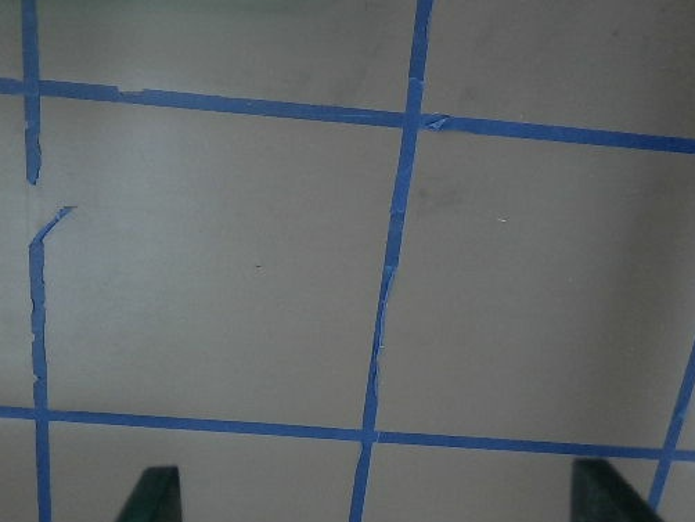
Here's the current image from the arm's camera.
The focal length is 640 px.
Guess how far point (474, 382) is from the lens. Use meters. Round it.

The camera is 0.48 meters from point (474, 382).

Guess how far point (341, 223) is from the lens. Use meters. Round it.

The camera is 0.44 meters from point (341, 223).

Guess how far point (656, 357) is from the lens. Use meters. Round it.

The camera is 0.49 meters from point (656, 357).

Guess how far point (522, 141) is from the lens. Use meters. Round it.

The camera is 0.43 meters from point (522, 141).

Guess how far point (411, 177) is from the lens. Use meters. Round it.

The camera is 0.43 meters from point (411, 177).

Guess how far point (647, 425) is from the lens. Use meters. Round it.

The camera is 0.50 meters from point (647, 425).

